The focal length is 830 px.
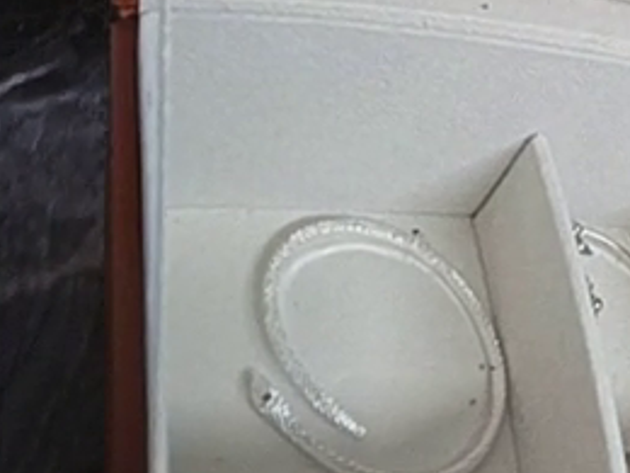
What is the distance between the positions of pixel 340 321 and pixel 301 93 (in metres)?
0.05

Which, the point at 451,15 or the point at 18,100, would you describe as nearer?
the point at 451,15

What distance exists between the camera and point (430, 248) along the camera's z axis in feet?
0.62

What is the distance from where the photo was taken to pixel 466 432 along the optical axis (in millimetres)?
169

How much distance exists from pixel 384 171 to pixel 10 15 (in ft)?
0.36

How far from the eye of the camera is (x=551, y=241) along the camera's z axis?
6.53 inches

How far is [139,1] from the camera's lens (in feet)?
0.44

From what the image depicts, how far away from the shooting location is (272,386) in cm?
16.4

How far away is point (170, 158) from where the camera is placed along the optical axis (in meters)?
0.17

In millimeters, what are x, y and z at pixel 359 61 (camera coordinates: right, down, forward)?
(9, -33, 156)

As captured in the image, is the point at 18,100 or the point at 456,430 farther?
the point at 18,100

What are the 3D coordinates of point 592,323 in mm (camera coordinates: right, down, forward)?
(53, 15, 153)

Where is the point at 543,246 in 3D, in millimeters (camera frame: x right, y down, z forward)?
(47, 1, 168)

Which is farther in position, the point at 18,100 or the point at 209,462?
the point at 18,100

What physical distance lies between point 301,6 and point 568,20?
0.06 meters

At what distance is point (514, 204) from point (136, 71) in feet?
0.30

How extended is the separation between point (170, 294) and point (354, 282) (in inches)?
1.57

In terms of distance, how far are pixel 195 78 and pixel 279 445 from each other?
0.07 metres

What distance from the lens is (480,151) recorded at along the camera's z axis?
17.8 centimetres

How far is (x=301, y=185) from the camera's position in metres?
0.18

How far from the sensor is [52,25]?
0.685 ft
